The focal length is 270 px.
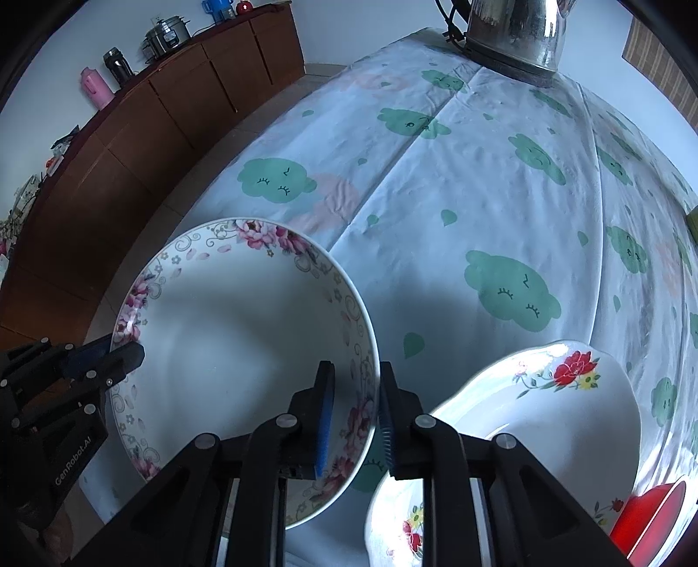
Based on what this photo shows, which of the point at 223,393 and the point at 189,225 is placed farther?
the point at 189,225

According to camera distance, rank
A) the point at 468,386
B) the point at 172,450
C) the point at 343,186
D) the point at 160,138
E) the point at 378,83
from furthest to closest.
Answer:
1. the point at 160,138
2. the point at 378,83
3. the point at 343,186
4. the point at 172,450
5. the point at 468,386

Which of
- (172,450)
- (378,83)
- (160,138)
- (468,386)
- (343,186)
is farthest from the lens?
(160,138)

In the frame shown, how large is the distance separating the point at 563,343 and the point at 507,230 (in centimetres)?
8.7

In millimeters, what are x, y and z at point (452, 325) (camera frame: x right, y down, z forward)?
(55, 14, 139)

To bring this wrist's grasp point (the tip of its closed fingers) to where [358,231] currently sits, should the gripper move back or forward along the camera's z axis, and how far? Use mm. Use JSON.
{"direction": "forward", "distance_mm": 33}

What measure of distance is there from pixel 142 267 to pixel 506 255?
66.08 inches

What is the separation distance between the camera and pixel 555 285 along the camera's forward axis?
13.9 cm

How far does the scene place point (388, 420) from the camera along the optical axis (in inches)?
3.13

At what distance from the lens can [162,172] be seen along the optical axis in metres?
1.205

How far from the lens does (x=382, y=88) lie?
220 mm

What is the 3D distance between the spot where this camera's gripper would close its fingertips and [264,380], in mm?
50

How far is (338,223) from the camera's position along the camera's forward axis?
6.52 inches

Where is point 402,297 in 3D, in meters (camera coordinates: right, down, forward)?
(0.028, -0.002, 0.147)

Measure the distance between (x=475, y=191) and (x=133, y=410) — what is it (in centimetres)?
28.0

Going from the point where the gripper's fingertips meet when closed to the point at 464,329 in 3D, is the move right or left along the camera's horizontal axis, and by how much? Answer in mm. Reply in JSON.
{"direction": "right", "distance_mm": 61}

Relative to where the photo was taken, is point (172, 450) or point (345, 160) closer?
point (172, 450)

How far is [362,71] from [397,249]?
262 millimetres

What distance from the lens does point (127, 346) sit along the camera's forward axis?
0.415 feet

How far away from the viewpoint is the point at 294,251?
0.135m

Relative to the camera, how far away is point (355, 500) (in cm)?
11.3

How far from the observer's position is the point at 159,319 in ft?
0.478

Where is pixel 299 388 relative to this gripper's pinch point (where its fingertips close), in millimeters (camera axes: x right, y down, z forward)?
(-28, 9, 4)

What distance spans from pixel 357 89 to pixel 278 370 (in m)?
0.280

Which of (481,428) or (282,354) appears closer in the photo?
(481,428)

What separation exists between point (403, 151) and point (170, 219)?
5.221ft

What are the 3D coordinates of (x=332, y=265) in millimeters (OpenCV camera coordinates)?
(-9, -16, 123)
